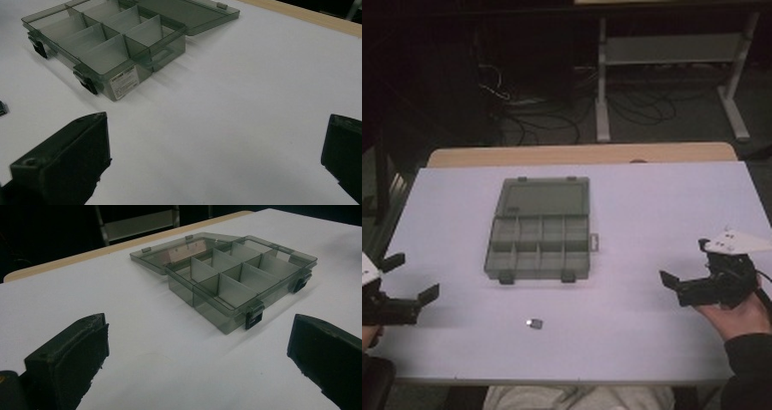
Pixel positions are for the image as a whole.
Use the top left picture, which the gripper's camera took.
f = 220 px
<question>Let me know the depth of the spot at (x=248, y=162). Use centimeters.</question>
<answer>19.5 centimeters.</answer>
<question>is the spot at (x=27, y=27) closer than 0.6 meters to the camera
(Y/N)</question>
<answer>Y</answer>
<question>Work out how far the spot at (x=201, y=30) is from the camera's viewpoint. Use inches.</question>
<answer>Roughly 12.3 inches.</answer>
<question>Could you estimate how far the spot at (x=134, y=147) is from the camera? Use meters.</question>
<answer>Its depth is about 0.214 meters.</answer>
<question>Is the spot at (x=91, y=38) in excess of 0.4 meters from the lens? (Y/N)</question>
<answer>N</answer>
